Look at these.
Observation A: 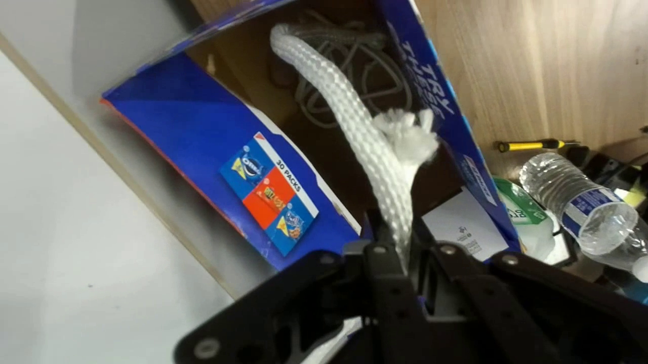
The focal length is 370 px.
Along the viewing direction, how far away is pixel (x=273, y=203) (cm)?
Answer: 27.3 centimeters
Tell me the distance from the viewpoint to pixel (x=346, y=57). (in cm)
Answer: 41.7 centimeters
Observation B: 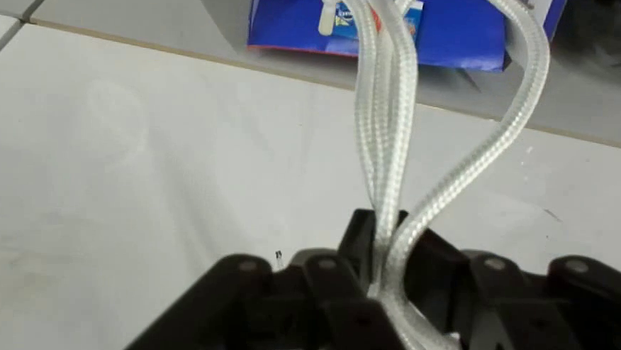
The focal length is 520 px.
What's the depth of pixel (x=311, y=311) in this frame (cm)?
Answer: 11.2 centimeters
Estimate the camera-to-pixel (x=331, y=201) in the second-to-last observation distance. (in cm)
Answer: 32.3 centimeters
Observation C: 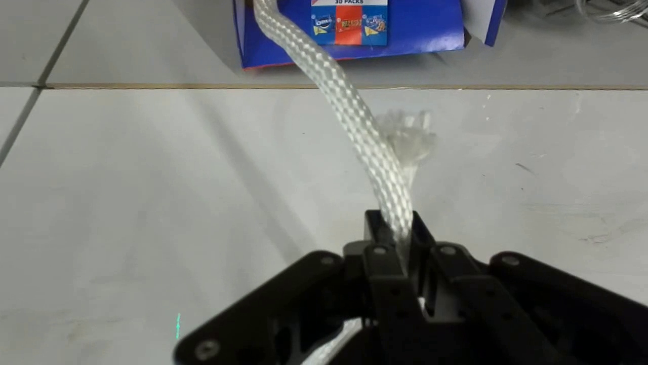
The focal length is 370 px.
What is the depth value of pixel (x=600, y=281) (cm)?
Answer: 30.5 centimeters
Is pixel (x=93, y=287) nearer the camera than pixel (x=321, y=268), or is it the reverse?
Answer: pixel (x=321, y=268)
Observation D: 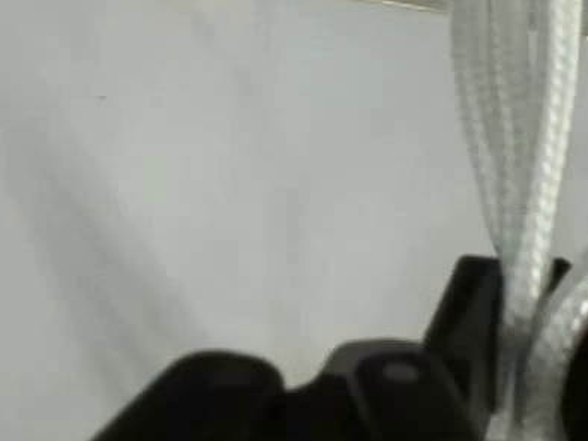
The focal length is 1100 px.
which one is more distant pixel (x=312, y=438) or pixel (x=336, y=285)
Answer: pixel (x=336, y=285)
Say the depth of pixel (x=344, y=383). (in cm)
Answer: 12.9 centimeters
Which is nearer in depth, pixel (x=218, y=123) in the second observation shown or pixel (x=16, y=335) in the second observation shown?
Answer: pixel (x=16, y=335) in the second observation shown
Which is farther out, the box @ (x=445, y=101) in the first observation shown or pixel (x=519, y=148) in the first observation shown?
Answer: pixel (x=519, y=148) in the first observation shown
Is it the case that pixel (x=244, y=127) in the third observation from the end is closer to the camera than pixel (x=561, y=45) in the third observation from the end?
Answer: yes
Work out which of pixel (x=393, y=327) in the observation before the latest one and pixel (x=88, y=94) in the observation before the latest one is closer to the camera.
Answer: pixel (x=393, y=327) in the observation before the latest one
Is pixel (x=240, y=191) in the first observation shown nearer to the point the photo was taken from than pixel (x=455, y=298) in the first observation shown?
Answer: no
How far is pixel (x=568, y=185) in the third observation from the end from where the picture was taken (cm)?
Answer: 47.8 centimeters
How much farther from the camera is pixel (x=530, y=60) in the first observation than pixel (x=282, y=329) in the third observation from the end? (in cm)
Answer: 32.0 centimeters
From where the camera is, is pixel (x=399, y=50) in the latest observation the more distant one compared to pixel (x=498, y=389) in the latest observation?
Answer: yes
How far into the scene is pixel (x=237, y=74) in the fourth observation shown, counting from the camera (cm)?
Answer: 35.9 centimeters
